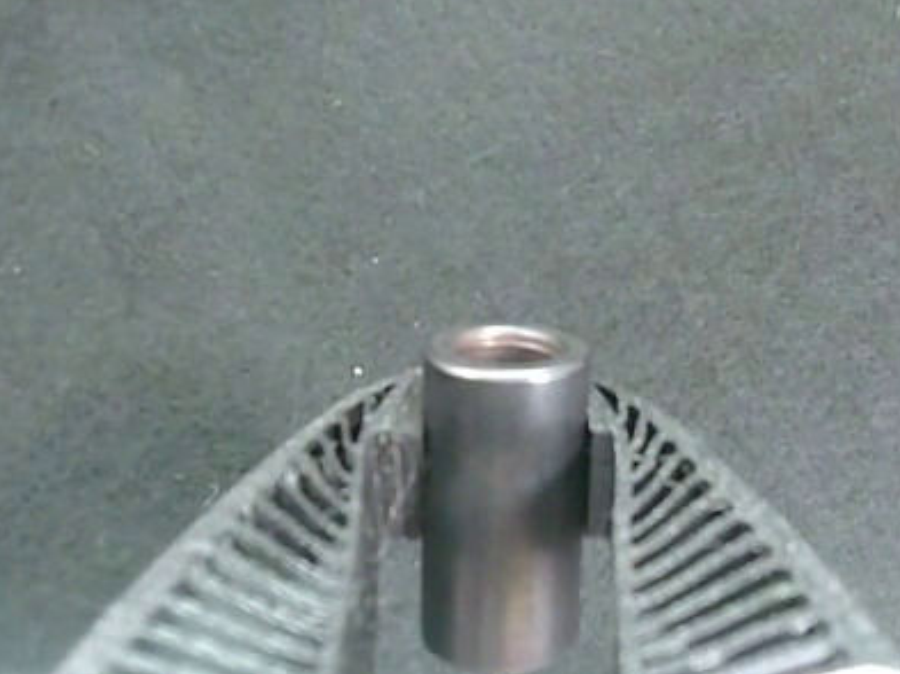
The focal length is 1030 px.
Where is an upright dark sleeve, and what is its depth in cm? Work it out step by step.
Location: (502, 528)
Opposite edges: (422, 500), (585, 500)
Span in pixels = 585 - 422 = 163 px
True span ≈ 1.9 cm
Distance from the camera = focal length * true span / span in pixels = 1030 * 1.9 / 163 = 12.0 cm
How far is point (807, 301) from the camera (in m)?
0.195
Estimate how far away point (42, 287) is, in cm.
17.0
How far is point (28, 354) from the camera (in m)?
0.165
